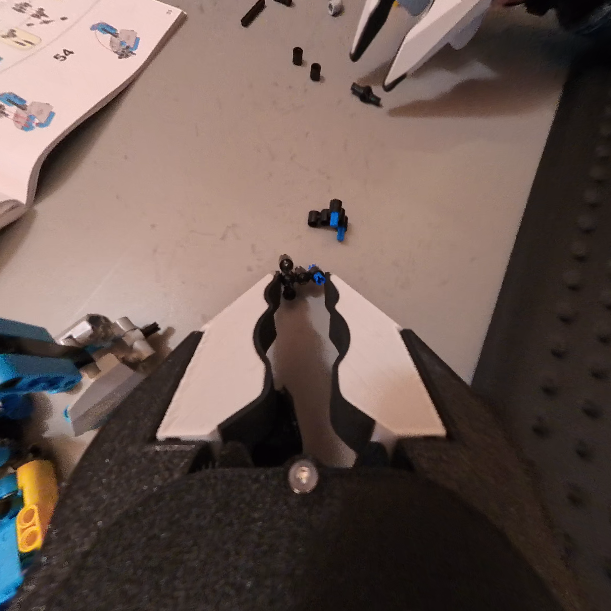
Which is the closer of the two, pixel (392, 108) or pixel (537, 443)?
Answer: pixel (537, 443)
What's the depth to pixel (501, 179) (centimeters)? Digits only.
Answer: 19.7
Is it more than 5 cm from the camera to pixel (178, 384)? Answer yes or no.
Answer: yes
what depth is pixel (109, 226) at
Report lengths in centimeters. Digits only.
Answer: 15.8
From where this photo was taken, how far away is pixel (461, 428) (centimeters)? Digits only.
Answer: 6.4
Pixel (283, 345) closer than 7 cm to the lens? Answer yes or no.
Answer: no
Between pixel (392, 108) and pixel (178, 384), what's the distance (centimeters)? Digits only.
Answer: 23.6
